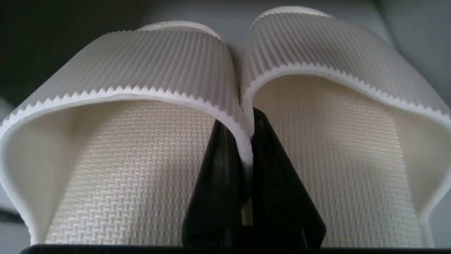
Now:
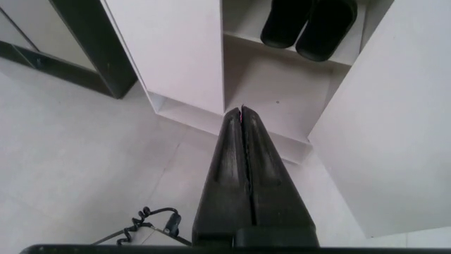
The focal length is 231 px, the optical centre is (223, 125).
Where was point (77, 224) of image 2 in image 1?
out of view
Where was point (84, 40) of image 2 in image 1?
out of view
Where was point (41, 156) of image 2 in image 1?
out of view
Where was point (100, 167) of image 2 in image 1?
out of view
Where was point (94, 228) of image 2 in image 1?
out of view
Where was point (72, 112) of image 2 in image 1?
out of view
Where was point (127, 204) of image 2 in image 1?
out of view
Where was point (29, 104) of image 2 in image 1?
out of view
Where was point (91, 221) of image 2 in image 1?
out of view
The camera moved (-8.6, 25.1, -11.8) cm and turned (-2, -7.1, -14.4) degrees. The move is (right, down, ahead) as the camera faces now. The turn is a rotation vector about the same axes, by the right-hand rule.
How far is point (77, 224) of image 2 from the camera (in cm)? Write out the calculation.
In image 1: out of view, so can't triangulate
Depth by eye ≈ 73.5 cm
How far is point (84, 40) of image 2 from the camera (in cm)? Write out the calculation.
In image 1: out of view, so can't triangulate
Depth by eye ≈ 69.1 cm
